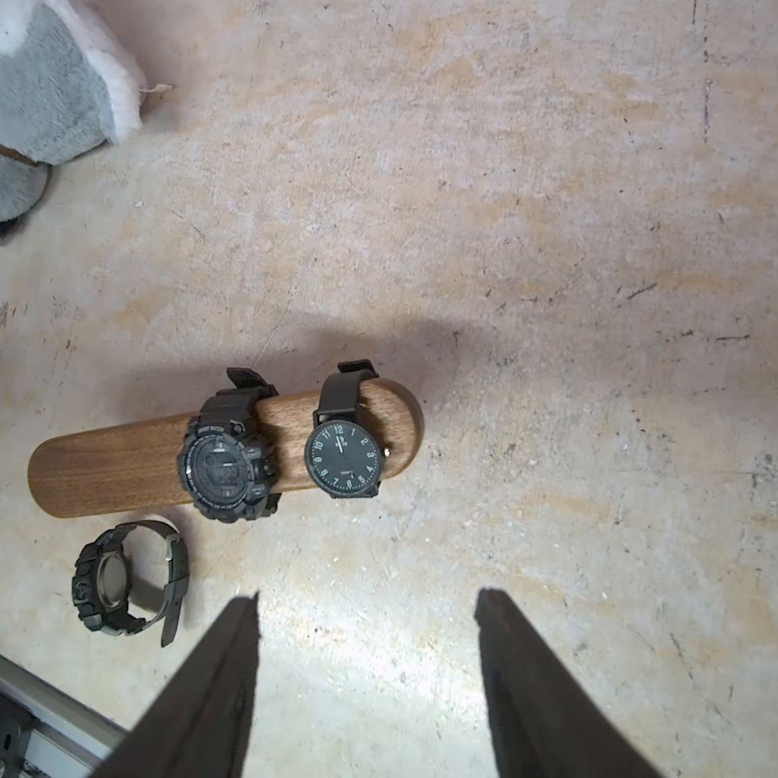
Which direction, right or left, would the chunky watch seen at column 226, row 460 travel in this view if relocated to the gripper's other side? -> right
Suppose the chunky watch moved straight down the image without any sideways drift. Would it end up in the left half of the frame? -> yes
